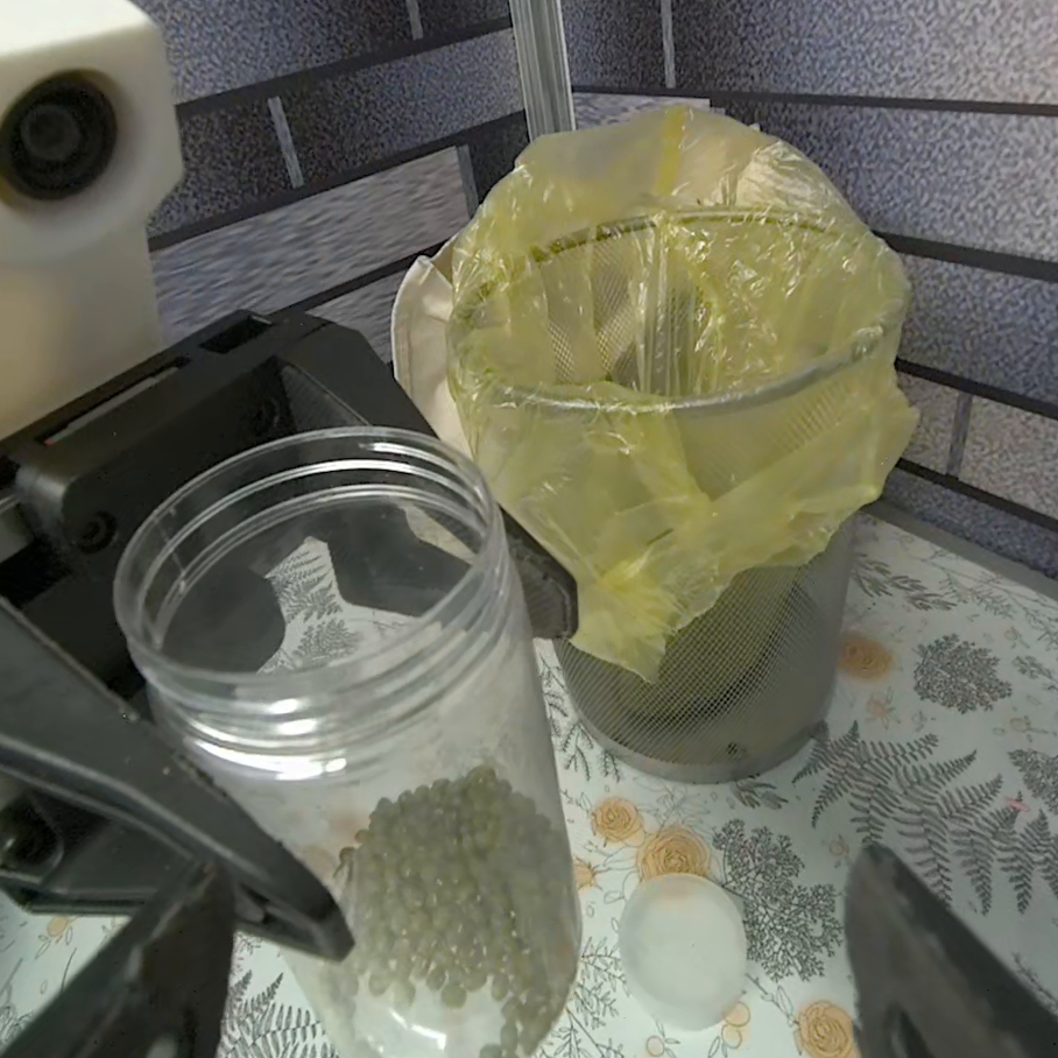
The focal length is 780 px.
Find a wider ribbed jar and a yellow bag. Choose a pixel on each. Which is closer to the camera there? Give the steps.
Wider ribbed jar: at (350, 775), depth ≈ 11.3 cm
Yellow bag: at (684, 410), depth ≈ 32.6 cm
Compare the depths: 11.3 < 32.6
Answer: wider ribbed jar
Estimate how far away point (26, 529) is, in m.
0.15
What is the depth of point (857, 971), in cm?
9.4
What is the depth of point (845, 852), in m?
0.44
